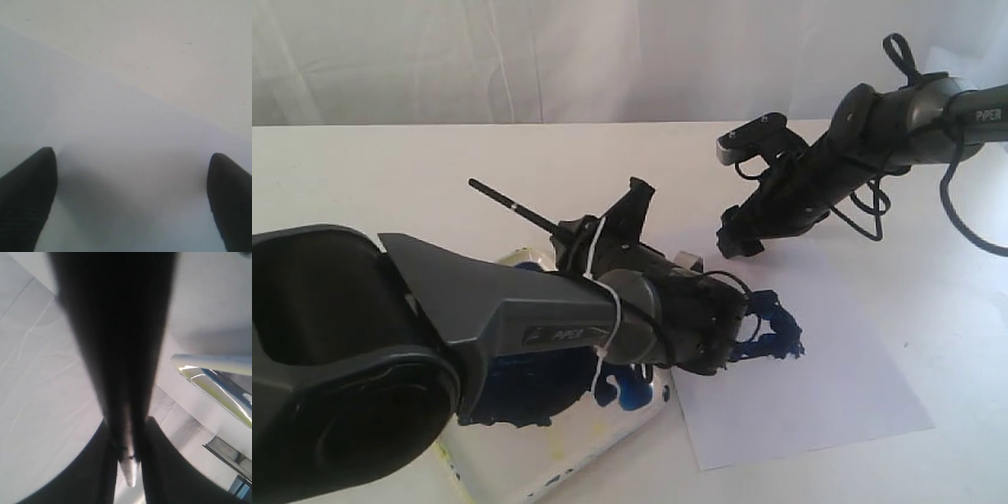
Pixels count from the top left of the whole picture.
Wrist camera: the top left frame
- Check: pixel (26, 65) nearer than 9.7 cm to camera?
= no
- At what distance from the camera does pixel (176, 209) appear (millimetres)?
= 133
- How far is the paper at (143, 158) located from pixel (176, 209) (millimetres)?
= 31
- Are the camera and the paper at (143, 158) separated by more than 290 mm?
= no
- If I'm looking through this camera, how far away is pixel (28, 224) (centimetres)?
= 8.2
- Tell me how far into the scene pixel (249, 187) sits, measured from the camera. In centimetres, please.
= 8.8
